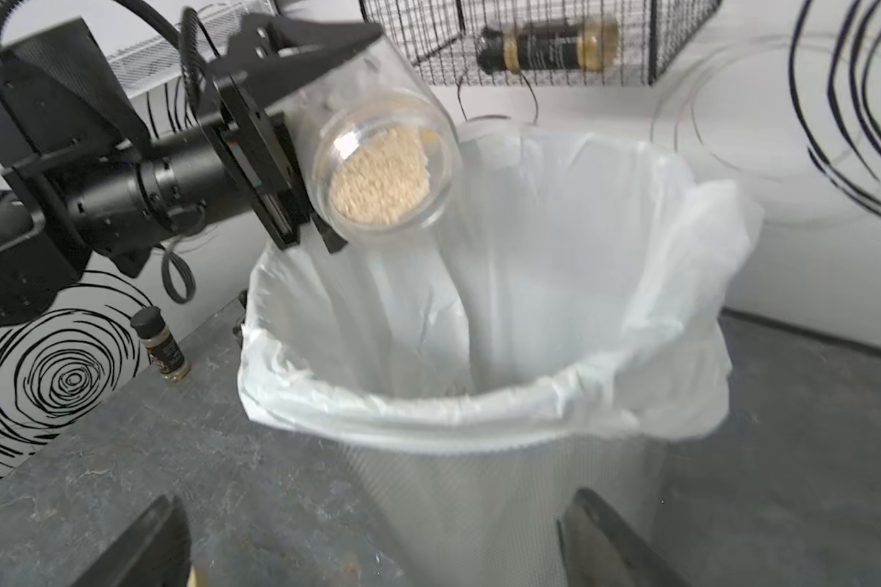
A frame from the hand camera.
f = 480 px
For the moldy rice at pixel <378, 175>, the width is 5.4 centimeters.
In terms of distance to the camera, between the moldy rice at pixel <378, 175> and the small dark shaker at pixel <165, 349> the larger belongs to the small dark shaker.
